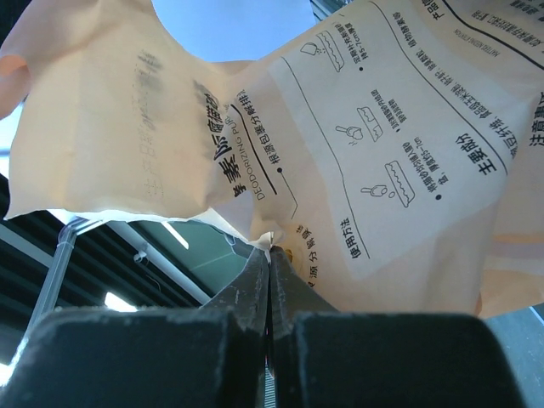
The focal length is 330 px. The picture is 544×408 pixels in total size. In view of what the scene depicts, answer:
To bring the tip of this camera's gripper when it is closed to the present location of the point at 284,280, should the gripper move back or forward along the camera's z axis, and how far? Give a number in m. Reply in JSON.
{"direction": "back", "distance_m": 0.051}

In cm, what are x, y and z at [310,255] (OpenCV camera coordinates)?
(1.5, 2.1, 14.6)

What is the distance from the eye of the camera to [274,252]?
0.418 ft

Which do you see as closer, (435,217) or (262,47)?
(435,217)

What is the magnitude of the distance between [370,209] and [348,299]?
42 millimetres

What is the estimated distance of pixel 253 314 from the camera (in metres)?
0.07

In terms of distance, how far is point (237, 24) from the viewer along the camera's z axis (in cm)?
72.7

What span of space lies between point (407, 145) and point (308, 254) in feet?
0.23

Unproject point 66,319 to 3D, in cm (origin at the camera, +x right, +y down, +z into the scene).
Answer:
(-2.1, 1.1, 3.3)

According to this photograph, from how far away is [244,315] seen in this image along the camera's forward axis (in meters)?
0.07

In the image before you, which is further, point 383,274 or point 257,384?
point 383,274

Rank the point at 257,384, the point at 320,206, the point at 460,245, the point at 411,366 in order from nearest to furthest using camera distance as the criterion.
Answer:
the point at 411,366, the point at 257,384, the point at 460,245, the point at 320,206

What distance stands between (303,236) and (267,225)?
1.7 centimetres

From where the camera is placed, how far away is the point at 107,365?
0.03 meters

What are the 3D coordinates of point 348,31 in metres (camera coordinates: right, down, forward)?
(0.041, -0.100, 0.187)

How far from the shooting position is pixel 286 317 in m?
0.07

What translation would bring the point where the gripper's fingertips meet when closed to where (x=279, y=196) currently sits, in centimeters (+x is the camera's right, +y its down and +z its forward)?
(0.4, -2.5, 1.5)

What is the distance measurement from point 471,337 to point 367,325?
0.01 m

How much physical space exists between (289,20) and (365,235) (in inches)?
29.24

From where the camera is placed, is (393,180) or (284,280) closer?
(284,280)

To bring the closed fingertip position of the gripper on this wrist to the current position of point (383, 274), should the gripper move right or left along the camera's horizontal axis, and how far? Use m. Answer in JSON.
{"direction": "right", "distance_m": 0.047}

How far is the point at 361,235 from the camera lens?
0.479ft

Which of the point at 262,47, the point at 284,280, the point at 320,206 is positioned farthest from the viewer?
the point at 262,47

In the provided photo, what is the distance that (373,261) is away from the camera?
140 millimetres

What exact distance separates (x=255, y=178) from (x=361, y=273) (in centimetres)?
6.9

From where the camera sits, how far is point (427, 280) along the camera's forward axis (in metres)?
0.13

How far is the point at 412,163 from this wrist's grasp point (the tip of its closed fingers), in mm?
75
